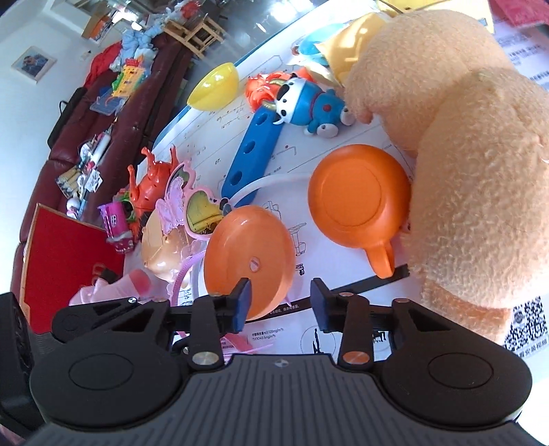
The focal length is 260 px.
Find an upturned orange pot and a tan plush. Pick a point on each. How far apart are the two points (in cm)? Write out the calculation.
Upturned orange pot: at (357, 202), depth ≈ 14.3 cm
Tan plush: at (473, 171), depth ≈ 7.7 cm
Offset in the image plane ≈ 3.1 cm
Depth offset = 14.3 - 7.7 = 6.6 cm
Distance = √(offset in the image plane² + depth offset²) = √(3.1² + 6.6²) = 7.3 cm
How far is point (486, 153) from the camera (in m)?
0.070
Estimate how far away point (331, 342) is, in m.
0.176
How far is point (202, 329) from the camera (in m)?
0.069
